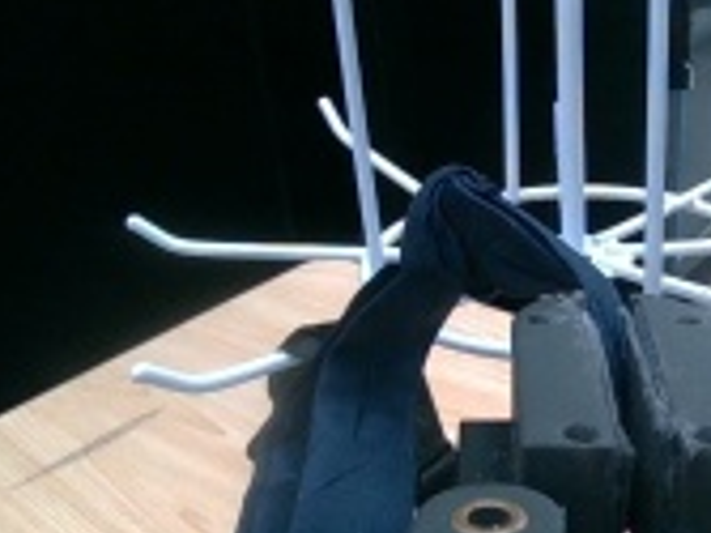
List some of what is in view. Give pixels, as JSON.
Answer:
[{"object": "dark fabric strap", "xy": [368, 398]}]

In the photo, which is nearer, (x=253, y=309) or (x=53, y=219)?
(x=253, y=309)

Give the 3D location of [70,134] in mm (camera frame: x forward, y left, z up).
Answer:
(1291, 354, 166)

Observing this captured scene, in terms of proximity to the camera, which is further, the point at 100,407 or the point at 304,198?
the point at 304,198

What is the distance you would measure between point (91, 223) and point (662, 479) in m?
1.315

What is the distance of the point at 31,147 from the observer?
1.259 m

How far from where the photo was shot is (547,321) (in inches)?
3.87

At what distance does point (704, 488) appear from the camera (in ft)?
0.233

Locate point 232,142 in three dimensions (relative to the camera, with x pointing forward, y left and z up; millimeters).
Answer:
(1466, 174, 183)

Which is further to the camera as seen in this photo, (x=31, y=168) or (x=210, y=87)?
(x=210, y=87)

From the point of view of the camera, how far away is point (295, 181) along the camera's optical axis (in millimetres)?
1565

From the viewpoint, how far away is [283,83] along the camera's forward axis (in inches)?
59.28

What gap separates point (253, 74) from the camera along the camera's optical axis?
146.5cm

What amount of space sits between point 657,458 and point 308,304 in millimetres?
580

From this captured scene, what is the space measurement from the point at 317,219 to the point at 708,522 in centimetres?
154.5

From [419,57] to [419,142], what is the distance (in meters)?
0.149

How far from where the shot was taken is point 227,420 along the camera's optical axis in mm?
542

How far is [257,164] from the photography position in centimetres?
150.5
